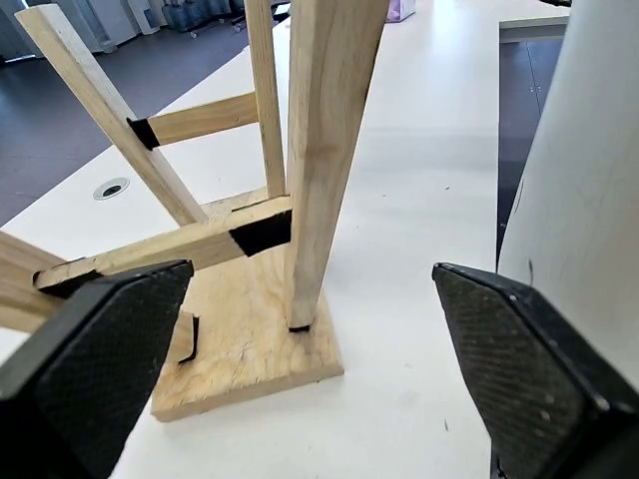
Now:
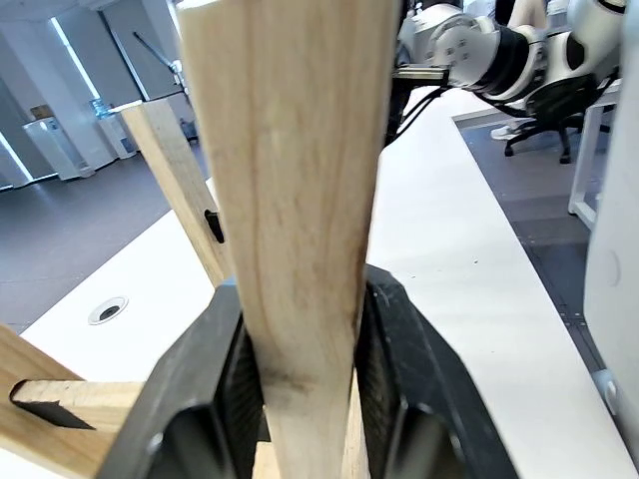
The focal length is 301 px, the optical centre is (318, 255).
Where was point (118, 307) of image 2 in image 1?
[120, 187]
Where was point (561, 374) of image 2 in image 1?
hidden
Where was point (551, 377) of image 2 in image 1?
hidden
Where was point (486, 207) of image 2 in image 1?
[488, 133]
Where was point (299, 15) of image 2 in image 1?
out of view
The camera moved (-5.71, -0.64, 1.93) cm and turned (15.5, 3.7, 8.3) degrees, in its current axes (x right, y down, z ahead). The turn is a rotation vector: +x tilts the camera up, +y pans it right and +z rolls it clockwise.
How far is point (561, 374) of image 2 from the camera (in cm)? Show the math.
In image 1: hidden, so can't triangulate
Estimated depth ≈ 23.4 cm
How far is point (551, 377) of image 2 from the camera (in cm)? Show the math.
In image 1: hidden, so can't triangulate
Estimated depth ≈ 23.4 cm
